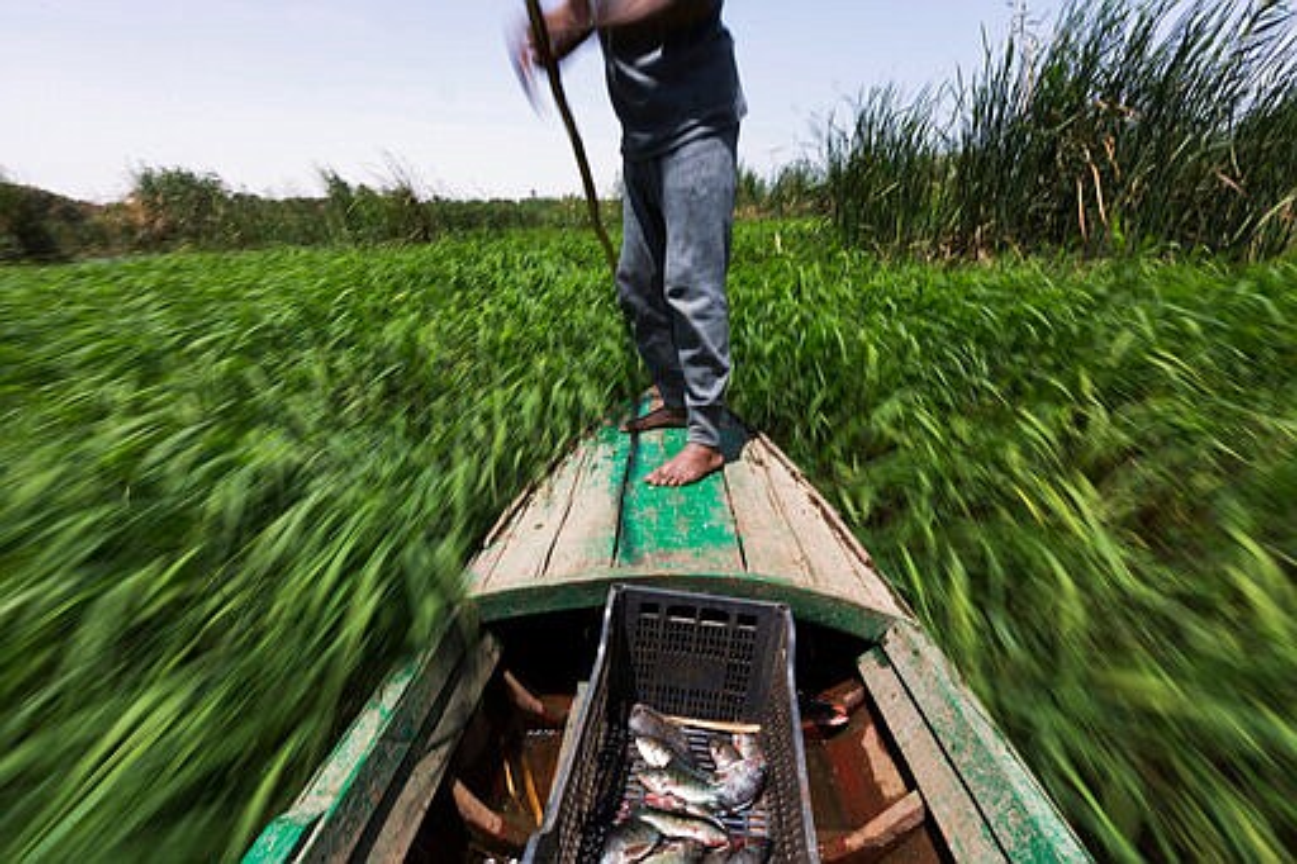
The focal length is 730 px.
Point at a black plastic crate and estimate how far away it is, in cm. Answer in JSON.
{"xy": [682, 685], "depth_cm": 137.9}
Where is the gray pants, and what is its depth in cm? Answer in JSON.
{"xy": [682, 272], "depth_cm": 175.1}
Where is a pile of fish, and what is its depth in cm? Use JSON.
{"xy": [687, 796], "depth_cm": 120.5}
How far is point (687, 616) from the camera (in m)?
1.341
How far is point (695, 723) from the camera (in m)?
1.374
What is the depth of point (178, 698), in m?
0.967
